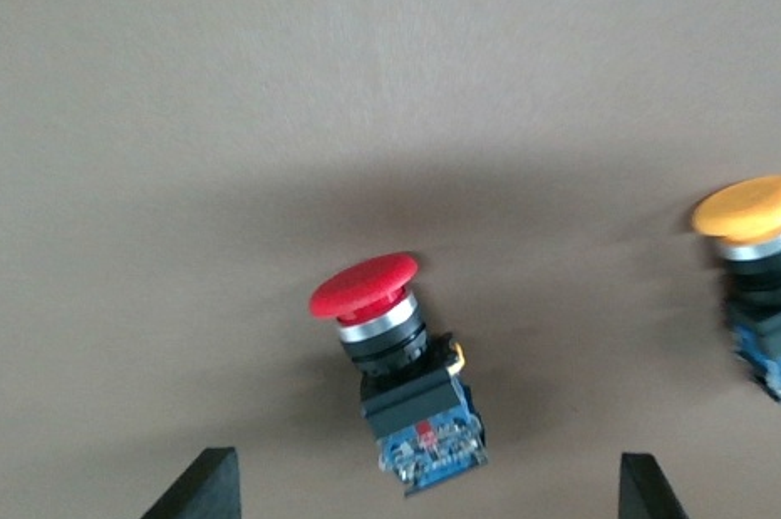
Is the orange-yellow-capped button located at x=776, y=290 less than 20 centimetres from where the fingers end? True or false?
True.

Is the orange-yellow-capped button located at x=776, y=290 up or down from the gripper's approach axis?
Up.

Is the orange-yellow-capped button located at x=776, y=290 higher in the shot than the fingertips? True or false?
True.

